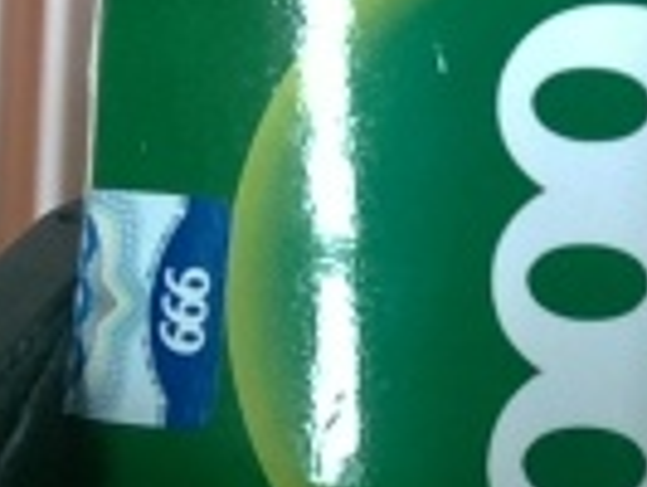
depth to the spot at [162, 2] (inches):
3.0
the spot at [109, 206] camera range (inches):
3.0
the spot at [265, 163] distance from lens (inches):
2.9
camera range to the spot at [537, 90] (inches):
2.8
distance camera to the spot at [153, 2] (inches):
3.0
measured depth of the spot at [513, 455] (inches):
2.8
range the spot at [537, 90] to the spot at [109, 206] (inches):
1.2
